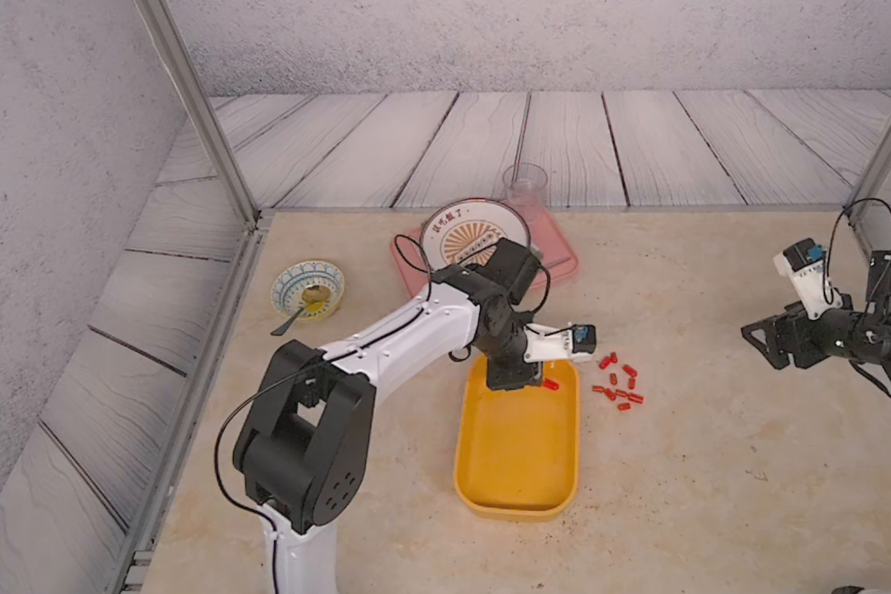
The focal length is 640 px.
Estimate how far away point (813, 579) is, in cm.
81.7
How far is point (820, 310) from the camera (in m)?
0.775
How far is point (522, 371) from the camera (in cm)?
81.5
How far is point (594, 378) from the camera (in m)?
0.998
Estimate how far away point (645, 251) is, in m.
1.176
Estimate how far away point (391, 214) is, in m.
1.249
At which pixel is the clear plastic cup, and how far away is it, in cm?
(525, 184), 122.3 cm
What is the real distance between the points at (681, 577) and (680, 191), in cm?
69.8
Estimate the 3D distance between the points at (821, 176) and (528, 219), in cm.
56.7
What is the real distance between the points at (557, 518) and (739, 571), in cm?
23.9
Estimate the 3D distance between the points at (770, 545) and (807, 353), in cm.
27.1
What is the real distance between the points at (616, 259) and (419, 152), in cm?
40.9
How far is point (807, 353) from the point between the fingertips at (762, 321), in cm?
10.6
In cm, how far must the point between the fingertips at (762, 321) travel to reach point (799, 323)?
10.8
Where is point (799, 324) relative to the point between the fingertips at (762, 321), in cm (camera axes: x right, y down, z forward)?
0.2, -0.7, -10.8
